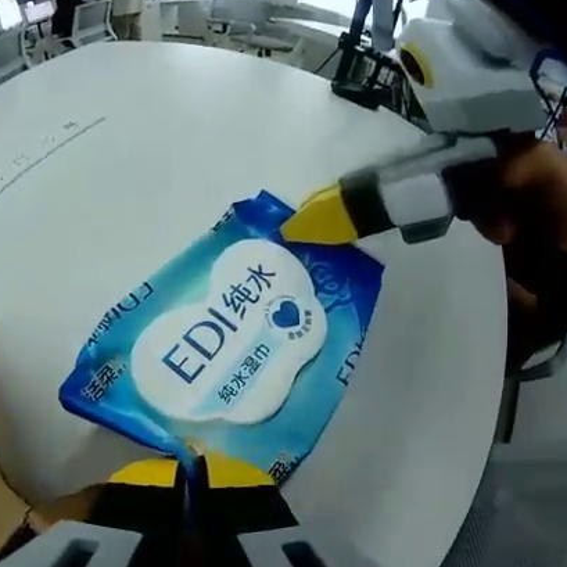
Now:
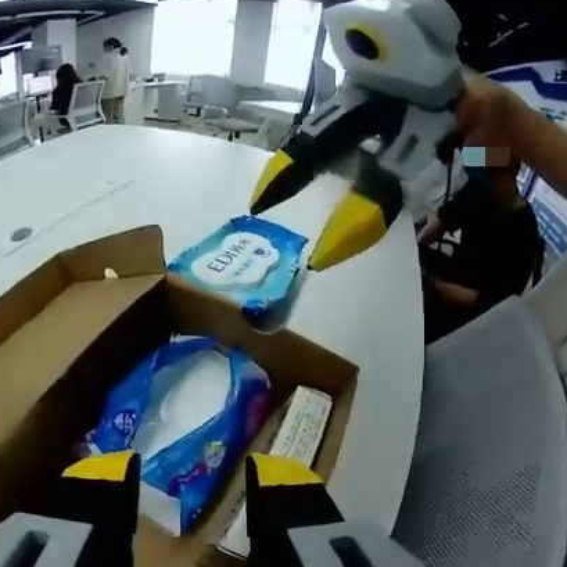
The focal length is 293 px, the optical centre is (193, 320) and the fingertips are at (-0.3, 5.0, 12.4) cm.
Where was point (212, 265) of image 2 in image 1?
[176, 358]
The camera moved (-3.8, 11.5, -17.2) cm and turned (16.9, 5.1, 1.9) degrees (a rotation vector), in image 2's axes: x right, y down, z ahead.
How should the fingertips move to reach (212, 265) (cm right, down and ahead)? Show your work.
Match in image 1: (176, 358)
Lens distortion: small
Corrected for the turn = (176, 358) rotated by (-16.9, -5.1, -1.9) degrees = (150, 454)
Parallax in y = 454 - 265 = 189 px
Pixels from centre = 454 - 320 = 134 px
Depth = (focal length * move down - pixels from centre * move ahead) / parallax = (293 * 11.5 - 134 * (-17.2)) / 189 = (3369.5 - (-2304.8)) / 189 = 5674.3 / 189 = 30.0 cm
Right of the camera = (x - centre x) * depth / focal length = (212 - 193) * 30.0 / 293 = 1.9 cm
Down from the camera = (y - centre y) * depth / focal length = (265 - 320) * 30.0 / 293 = -5.6 cm
Offset = (right, down, depth) - fingertips = (1.9, -5.6, 30.0) - (-0.3, 5.0, 12.4) = (2.2, -10.6, 17.6) cm
Would closing now pinch that exact spot? no
